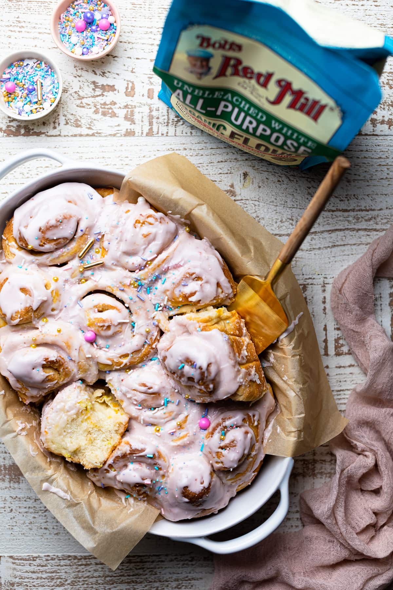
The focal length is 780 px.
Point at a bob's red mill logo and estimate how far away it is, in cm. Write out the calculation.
Position in the image: (262, 78)
Endpoints: (196, 37), (321, 114)
Apparent size = √((321 - 196)² + (114 - 37)²) = 147 px
Actual size ≈ 13.6 cm
Depth = focal length × actual size / apparent size = 780 × 13.6 / 147 = 72.2 cm
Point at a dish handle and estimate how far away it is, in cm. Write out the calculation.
Position in the image: (252, 534)
Endpoints: (210, 550), (289, 500)
Apparent size = √((289 - 210)² + (550 - 500)²) = 93 px
Actual size ≈ 9.4 cm
Depth = focal length × actual size / apparent size = 780 × 9.4 / 93 = 78.8 cm
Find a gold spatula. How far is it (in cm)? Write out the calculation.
Position in the image: (261, 290)
Endpoints: (250, 334), (340, 156)
Apparent size = √((340 - 250)² + (334 - 156)²) = 199 px
Actual size ≈ 20.1 cm
Depth = focal length × actual size / apparent size = 780 × 20.1 / 199 = 78.8 cm
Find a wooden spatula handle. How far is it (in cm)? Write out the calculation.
Position in the image: (314, 209)
Endpoints: (283, 262), (345, 158)
Apparent size = √((345 - 283)² + (262 - 158)²) = 121 px
Actual size ≈ 10.9 cm
Depth = focal length × actual size / apparent size = 780 × 10.9 / 121 = 70.3 cm
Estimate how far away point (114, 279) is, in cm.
79.2
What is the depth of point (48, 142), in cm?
86.9
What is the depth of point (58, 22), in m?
0.86
